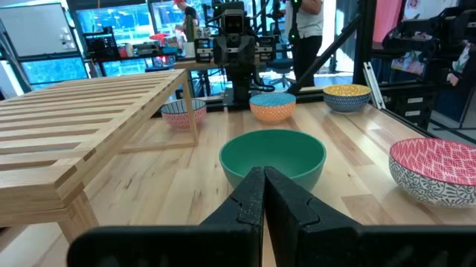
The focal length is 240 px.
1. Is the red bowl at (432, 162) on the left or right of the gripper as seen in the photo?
right
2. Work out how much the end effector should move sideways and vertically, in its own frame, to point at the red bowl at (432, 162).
right 27.1 centimeters and down 10.1 centimeters
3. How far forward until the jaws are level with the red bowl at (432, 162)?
22.0 centimeters
